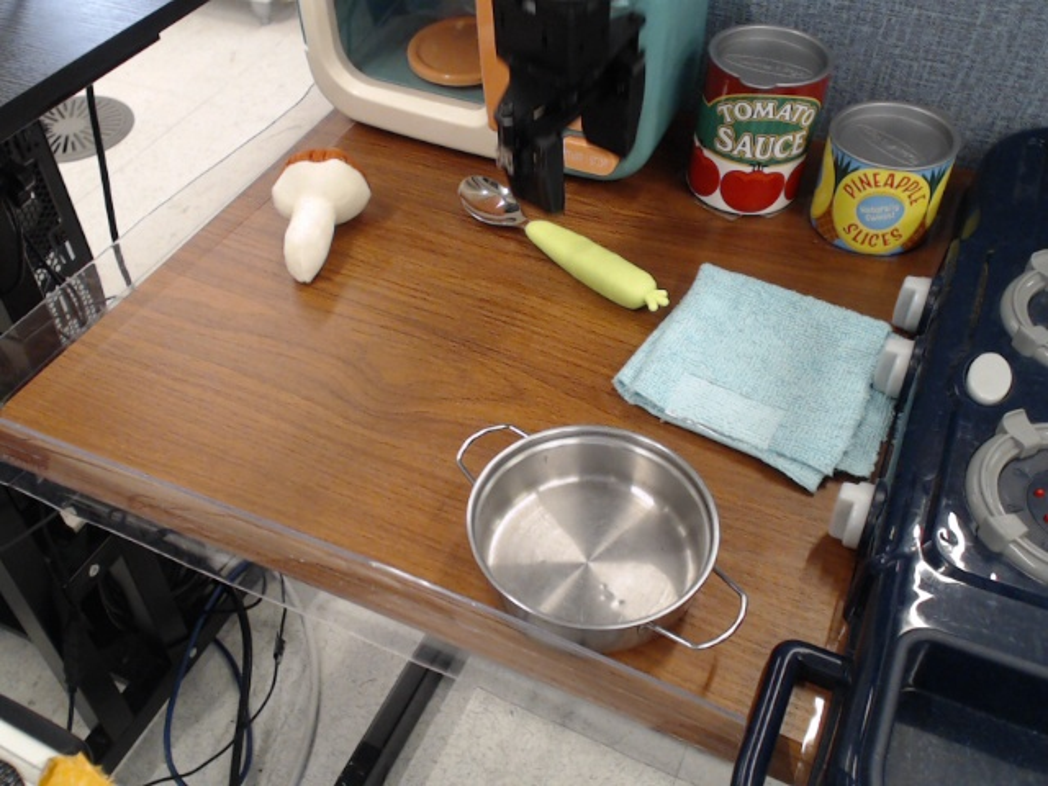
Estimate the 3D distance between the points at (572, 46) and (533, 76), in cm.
2.8
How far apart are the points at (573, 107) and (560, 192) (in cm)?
4.0
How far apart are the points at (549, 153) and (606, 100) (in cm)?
7.2
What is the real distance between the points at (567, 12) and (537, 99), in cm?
3.9
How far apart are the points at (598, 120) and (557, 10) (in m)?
0.09
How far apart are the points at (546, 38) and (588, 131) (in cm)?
8.8
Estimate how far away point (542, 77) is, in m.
0.45
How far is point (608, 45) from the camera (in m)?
0.45
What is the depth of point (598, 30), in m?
0.44
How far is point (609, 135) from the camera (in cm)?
51.0
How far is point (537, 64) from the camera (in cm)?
45.1
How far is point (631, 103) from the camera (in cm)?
48.6
